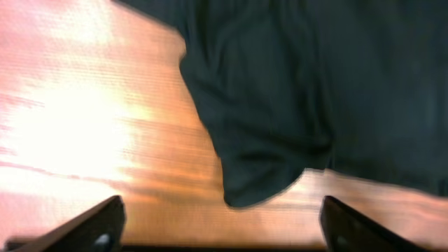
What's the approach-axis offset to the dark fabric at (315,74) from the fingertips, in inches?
Approx. 7.7 inches.
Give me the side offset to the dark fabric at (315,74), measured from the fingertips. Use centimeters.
10.7 centimeters right, more or less.
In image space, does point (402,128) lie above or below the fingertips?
In the shot, point (402,128) is above the fingertips.
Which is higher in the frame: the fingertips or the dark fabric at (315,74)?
The dark fabric at (315,74) is higher in the frame.
